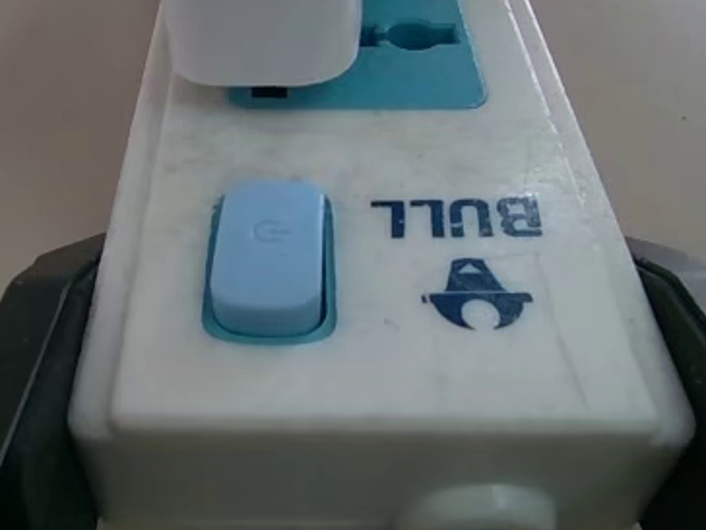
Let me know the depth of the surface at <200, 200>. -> Around 8.5 centimetres.
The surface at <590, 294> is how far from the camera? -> Its depth is about 8.0 centimetres.
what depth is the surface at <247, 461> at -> I'd say 7.2 centimetres.
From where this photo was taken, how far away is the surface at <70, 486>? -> Close to 7.0 centimetres.
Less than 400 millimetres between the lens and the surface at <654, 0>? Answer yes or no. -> yes
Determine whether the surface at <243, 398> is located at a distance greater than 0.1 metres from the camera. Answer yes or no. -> no
